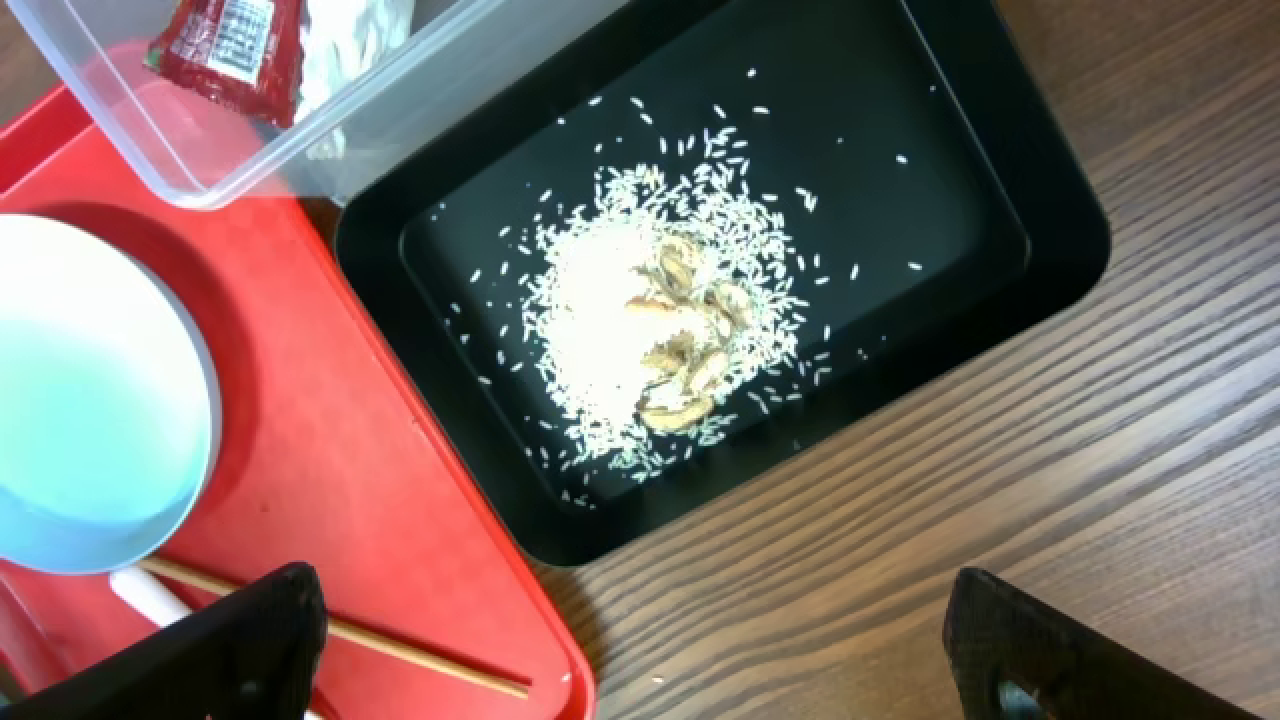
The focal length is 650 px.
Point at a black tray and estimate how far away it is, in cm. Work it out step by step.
Position in the image: (891, 79)
Endpoints: (419, 388), (1018, 62)
Apparent size = sqrt((1018 - 419)^2 + (388 - 62)^2) = 682 px
Physical size ≈ 27.1 cm
Depth = focal length * physical size / apparent size = 650 * 27.1 / 682 = 25.8 cm
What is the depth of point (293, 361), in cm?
32.5
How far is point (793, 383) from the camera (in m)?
0.298
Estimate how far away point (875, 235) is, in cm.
28.3
